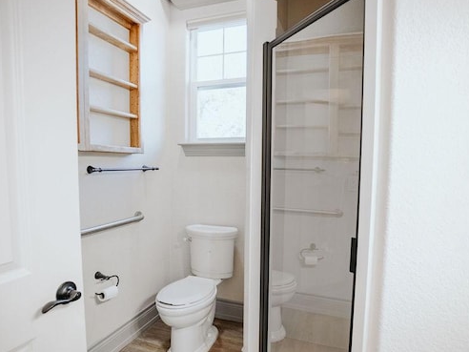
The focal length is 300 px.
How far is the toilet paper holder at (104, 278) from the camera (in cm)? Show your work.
Endpoints: (94, 277), (119, 277)
Real size ≈ 16.5 cm
Apparent size = 119 − 94 = 25 px
Depth = focal length × real size / apparent size = 300 × 16.5 / 25 = 198.0 cm
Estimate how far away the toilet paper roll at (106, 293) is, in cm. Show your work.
Endpoints: (96, 298), (118, 289)
Real size ≈ 14.2 cm
Apparent size = √((118 − 96)² + (298 − 289)²) = 24 px
Depth = focal length × real size / apparent size = 300 × 14.2 / 24 = 177.5 cm
